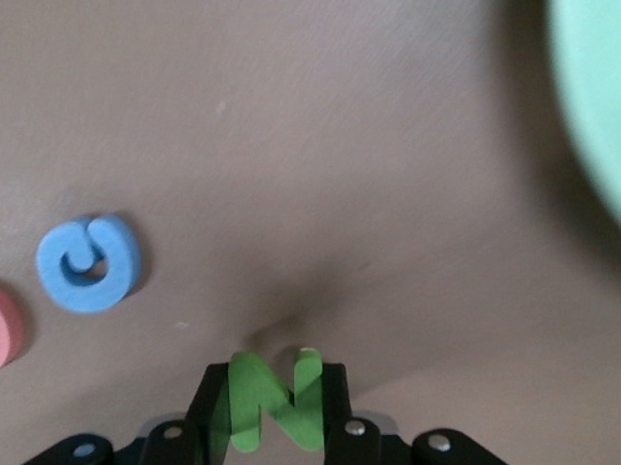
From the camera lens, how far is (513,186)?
0.523 feet

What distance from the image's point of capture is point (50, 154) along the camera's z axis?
158mm

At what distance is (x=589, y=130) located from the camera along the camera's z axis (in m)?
0.129

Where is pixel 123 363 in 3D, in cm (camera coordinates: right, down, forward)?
(-6.6, 4.6, 17.2)

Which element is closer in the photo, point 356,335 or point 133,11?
point 133,11

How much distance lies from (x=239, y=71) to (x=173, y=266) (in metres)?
0.069

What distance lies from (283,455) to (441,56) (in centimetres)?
14.9

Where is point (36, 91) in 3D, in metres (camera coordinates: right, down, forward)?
(-0.089, -0.046, 0.154)

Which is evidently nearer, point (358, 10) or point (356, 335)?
point (358, 10)

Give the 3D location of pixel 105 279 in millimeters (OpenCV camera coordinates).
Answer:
(-67, 15, 158)

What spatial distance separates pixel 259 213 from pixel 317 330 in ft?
0.150

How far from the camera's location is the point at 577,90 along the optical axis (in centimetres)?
12.7

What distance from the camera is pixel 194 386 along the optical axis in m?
0.174

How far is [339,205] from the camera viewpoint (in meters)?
0.162

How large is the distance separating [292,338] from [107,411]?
7.3 cm

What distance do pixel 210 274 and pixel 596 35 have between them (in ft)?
0.473

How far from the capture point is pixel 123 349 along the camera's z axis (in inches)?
6.74

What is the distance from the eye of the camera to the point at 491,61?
152 millimetres

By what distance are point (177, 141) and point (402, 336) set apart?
10.1 centimetres

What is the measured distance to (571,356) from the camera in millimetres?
172
